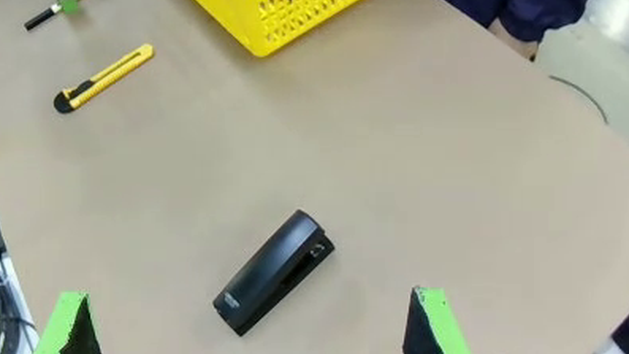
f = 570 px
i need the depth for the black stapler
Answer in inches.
18.5
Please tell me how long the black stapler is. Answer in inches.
4.5
